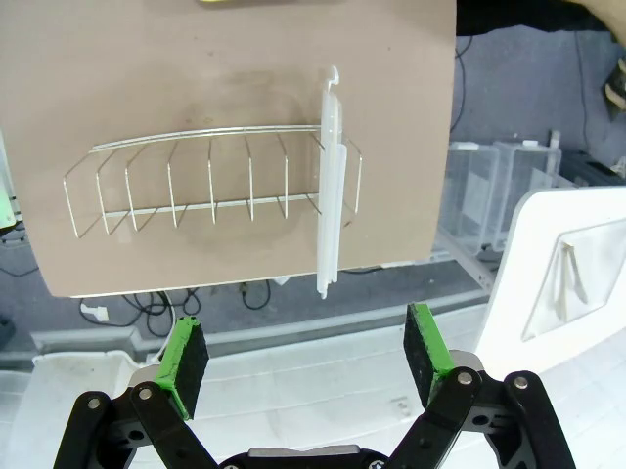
Question: Seen from the camera, which is farther off, pixel (x=370, y=176) or pixel (x=546, y=340)?
Answer: pixel (x=546, y=340)

Question: Distance of pixel (x=123, y=326) from the lens (m)?
Answer: 1.53 m

Question: depth of pixel (x=375, y=67)
Report lengths in m.
Answer: 0.39 m

Question: Work out how far pixel (x=284, y=333) is from the camera's viewpoint. Report lengths in m.
Answer: 1.72 m

